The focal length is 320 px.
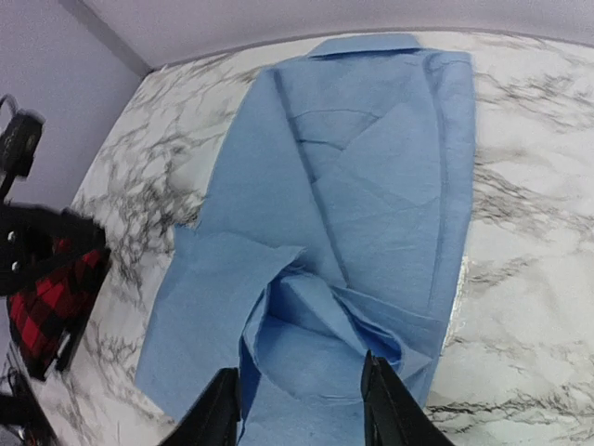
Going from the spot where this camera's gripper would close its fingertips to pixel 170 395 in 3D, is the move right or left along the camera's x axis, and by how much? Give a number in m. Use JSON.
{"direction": "left", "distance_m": 0.112}

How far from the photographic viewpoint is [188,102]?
488 millimetres

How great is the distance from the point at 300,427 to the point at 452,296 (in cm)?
14.2

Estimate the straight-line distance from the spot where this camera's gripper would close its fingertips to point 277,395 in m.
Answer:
0.133

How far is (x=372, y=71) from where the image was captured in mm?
318

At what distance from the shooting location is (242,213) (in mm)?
294

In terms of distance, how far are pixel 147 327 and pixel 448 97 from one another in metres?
0.369

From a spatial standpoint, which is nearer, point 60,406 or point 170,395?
point 170,395

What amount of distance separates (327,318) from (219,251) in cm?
13.6

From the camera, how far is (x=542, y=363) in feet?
0.511

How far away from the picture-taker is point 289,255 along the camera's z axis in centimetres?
22.3

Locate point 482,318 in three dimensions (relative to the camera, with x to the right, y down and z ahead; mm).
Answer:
(136, 69, 191)

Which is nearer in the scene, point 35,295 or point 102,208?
point 35,295

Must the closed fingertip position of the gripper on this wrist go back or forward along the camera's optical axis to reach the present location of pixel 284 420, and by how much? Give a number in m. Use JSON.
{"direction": "forward", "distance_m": 0.103}

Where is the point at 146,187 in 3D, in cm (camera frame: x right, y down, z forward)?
(-21.1, -4.9, 43.9)

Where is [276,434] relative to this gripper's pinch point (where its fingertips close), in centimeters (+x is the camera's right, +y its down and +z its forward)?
(-1.1, 10.2, 10.1)

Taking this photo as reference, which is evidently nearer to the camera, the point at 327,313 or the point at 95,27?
the point at 327,313

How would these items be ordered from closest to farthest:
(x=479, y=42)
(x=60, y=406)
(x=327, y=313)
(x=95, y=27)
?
(x=327, y=313) < (x=479, y=42) < (x=60, y=406) < (x=95, y=27)

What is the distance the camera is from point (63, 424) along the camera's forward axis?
0.327 meters

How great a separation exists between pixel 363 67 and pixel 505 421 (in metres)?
0.359

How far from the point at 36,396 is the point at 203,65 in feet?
2.230

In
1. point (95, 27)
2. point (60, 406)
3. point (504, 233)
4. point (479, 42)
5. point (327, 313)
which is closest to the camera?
point (327, 313)

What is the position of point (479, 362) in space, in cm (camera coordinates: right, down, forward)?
(13.1, 9.8, 17.9)

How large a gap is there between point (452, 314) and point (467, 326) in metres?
0.014

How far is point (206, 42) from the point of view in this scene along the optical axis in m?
0.535

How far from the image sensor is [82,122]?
0.603 meters

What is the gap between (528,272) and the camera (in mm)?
186
